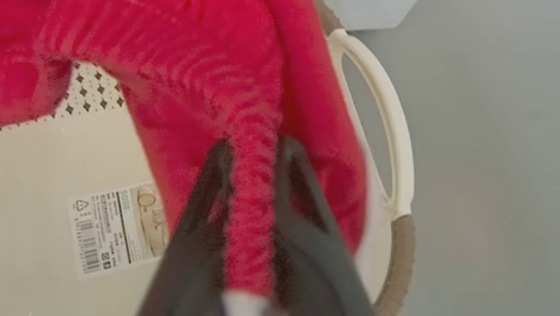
[request] Compared with the point at column 493, row 8, is the point at column 430, row 279 closer to the camera? Write 1 for yes and 0 for no.
[reply] 1
[request] Is the point at column 545, row 312 nearer the camera than the point at column 558, row 99, or is it the reverse?
[reply] the point at column 545, row 312
[request] Out of the point at column 396, row 277 and the point at column 136, row 192, which one is the farther away?
[reply] the point at column 136, row 192
[request] What's the distance to the point at column 458, row 195 from the camera position?
[reply] 449 mm
